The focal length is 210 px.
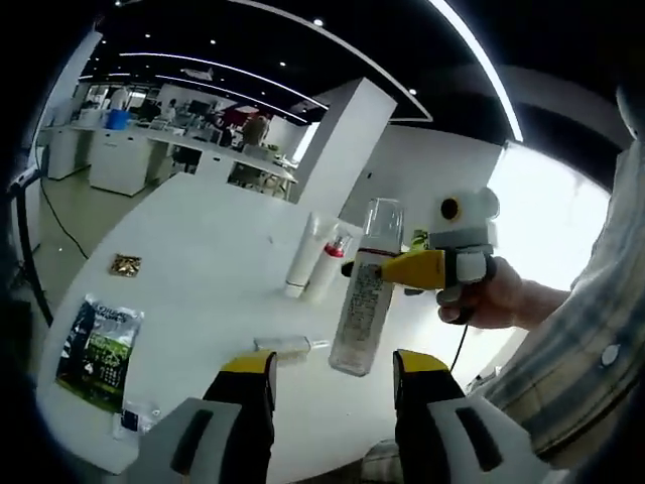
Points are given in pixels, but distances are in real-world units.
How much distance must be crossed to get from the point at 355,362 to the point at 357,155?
116.87 inches

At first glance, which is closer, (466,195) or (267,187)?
(466,195)

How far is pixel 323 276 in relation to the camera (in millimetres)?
427

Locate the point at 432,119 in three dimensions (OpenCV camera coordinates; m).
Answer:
(1.600, -2.146, 2.591)

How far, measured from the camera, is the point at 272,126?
4865mm

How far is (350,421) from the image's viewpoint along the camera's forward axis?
0.743ft

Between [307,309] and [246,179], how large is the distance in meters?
3.09

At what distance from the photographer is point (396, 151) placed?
3.16m

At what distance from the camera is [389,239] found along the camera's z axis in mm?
136

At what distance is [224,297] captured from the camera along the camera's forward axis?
333 mm

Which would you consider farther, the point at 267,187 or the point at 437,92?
the point at 267,187

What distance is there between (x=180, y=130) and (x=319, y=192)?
3.46m

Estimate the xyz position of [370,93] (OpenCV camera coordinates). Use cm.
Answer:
(52.2, -218.7, 223.7)

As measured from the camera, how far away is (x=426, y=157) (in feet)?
8.94

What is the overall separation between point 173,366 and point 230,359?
0.08 metres

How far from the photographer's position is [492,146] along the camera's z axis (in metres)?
1.92

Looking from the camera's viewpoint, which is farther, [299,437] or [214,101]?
[214,101]
